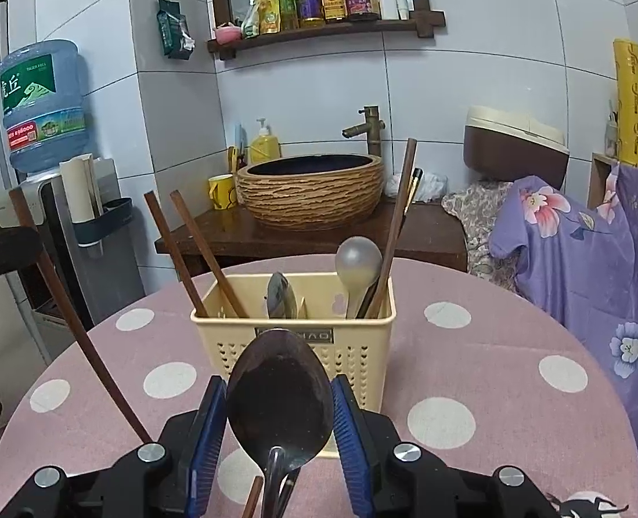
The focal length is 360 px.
Prompt: For this image, determine the depth of the brown stick at pixel [397, 227]. A rough figure will do.
Response: Approx. 270 millimetres

Prompt: How far apart, point to point, are the metal spoon at pixel [281, 402] and the grey spoon at pixel [357, 262]? A rough figure will do.
Response: Approx. 180 millimetres

Prompt: Estimate, in the real 3D scene, the distance from the spot at [123, 421] to the dark spoon at pixel [282, 297]. A rough figure will do.
Response: Approx. 262 millimetres

Prompt: Please compare the metal spoon at pixel [281, 402] and the yellow basket at pixel [353, 349] and say which is nearer to the camera.
Response: The metal spoon

